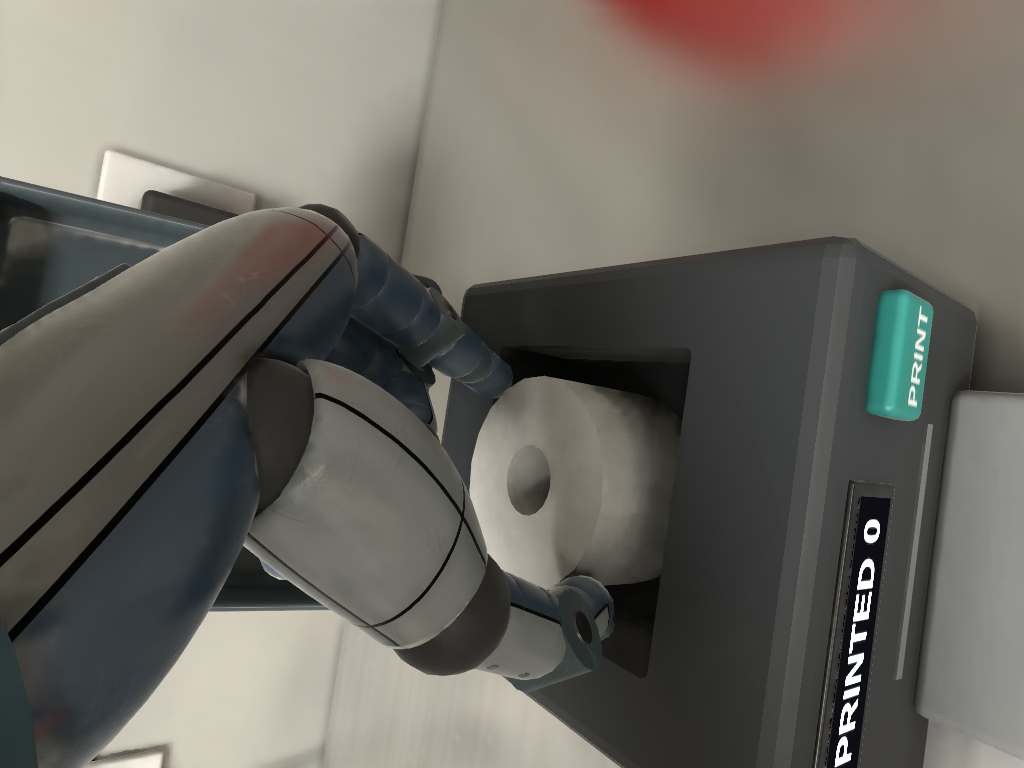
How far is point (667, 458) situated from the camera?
16.9 cm

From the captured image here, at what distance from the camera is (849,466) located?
0.408ft

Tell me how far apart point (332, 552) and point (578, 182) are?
0.872 feet

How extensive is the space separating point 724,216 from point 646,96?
3.23 inches

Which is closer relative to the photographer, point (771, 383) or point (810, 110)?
point (771, 383)

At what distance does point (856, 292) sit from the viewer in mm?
123

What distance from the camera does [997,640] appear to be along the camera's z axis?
0.451 feet

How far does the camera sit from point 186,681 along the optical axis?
39.8 centimetres

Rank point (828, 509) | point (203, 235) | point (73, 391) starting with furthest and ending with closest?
point (828, 509) > point (203, 235) > point (73, 391)

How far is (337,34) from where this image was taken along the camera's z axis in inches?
16.97

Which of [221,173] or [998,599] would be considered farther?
[221,173]

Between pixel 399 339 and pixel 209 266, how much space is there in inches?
2.74

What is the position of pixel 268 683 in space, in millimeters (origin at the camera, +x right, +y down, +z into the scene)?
(-170, 209, 429)

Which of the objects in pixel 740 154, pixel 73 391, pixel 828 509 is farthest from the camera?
pixel 740 154

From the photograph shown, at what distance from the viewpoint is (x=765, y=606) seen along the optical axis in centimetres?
12.4

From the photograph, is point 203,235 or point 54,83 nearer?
point 203,235

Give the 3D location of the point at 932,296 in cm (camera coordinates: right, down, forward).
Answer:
(9.8, -2.0, 14.4)

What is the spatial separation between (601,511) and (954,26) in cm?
17.7

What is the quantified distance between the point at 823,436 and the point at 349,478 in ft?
0.303

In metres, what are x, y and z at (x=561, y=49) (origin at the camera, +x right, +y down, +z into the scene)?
(0.027, -0.184, 0.338)

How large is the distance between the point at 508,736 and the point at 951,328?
0.841ft

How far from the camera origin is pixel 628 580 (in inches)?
6.96

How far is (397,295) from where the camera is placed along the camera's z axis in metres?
0.143
